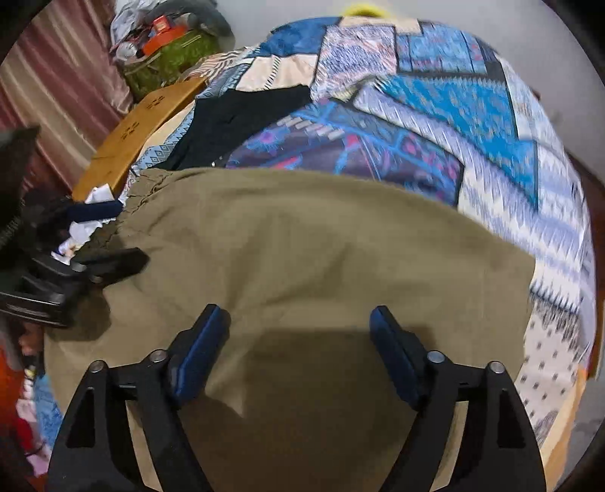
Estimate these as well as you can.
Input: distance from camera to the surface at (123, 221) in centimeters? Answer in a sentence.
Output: By my estimate, the surface at (123, 221) is 14.3 centimetres from the camera.
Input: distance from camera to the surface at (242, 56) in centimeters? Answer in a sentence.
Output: By my estimate, the surface at (242, 56) is 44.1 centimetres from the camera.
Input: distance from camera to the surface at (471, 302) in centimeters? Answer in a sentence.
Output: By my estimate, the surface at (471, 302) is 11.1 centimetres from the camera.
